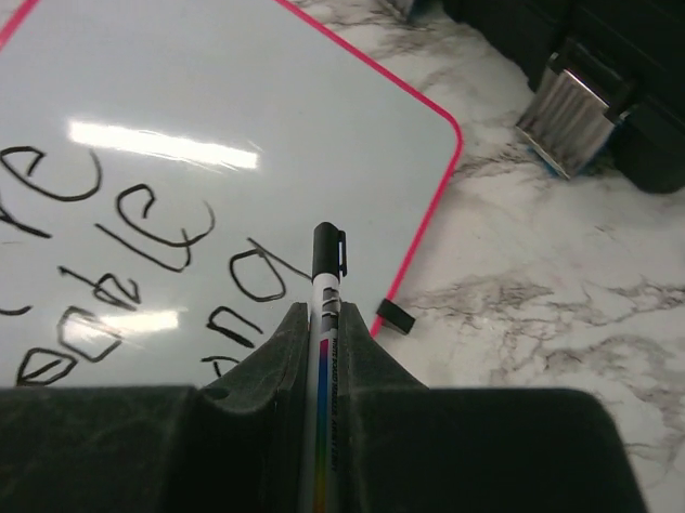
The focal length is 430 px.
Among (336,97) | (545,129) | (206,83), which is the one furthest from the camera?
(545,129)

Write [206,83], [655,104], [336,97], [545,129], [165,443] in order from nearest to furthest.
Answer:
1. [165,443]
2. [655,104]
3. [206,83]
4. [336,97]
5. [545,129]

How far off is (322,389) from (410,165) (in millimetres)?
250

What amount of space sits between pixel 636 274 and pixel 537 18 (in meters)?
0.200

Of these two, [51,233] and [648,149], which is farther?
[648,149]

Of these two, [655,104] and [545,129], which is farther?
[545,129]

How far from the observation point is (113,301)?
26.2 cm

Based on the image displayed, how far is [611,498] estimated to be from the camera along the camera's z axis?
1.35 inches

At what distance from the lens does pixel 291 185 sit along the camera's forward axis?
0.985ft

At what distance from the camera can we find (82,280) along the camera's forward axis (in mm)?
258

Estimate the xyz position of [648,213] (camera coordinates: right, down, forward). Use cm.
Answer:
(24.2, -3.4, 33.0)

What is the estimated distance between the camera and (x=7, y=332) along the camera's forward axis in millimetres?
245

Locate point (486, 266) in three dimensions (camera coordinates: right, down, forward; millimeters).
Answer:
(115, 8, 340)

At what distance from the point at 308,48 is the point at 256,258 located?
0.522ft

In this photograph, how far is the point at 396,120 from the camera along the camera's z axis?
1.076ft

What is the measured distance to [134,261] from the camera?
26.7 centimetres

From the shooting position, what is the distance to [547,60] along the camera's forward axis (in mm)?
303

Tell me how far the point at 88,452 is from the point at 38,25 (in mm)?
321

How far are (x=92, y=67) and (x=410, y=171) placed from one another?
22.6cm

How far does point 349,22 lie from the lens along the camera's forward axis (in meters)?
0.438

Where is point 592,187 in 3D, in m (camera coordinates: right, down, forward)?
(0.204, -0.056, 0.344)

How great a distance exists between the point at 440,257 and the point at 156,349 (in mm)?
221

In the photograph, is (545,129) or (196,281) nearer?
(196,281)
